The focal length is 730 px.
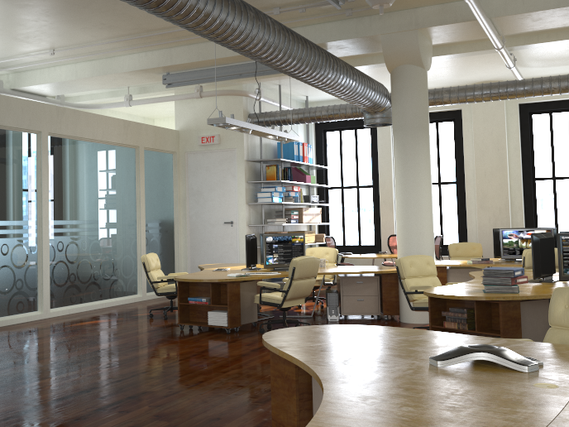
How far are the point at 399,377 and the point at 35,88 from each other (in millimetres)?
11701

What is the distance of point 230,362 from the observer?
308 inches

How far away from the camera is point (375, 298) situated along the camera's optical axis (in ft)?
37.0

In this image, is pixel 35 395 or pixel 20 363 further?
pixel 20 363

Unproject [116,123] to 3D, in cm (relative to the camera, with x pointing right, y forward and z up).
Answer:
(-315, 1345, 168)

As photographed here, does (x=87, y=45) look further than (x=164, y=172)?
No

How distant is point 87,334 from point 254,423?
16.1ft

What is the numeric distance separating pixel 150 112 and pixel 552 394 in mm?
16636

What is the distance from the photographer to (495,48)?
11663 mm

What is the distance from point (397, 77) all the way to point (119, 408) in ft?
22.7

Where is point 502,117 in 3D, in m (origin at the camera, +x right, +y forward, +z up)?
(4.63, 16.67, 2.08)

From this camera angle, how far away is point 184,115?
616 inches

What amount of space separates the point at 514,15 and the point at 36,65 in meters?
7.99

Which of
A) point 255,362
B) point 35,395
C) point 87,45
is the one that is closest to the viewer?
point 35,395

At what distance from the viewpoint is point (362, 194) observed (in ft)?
78.9

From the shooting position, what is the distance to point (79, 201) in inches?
492

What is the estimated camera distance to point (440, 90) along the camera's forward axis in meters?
13.3

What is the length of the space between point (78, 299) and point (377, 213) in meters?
8.21

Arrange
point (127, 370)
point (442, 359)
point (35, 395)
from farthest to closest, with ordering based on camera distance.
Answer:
point (127, 370) > point (35, 395) > point (442, 359)

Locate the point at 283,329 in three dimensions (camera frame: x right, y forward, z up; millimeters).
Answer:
(-19, 5061, -784)

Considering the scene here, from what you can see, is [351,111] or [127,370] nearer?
[127,370]

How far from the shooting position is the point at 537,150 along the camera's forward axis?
2373 cm

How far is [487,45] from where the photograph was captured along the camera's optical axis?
12.9 meters
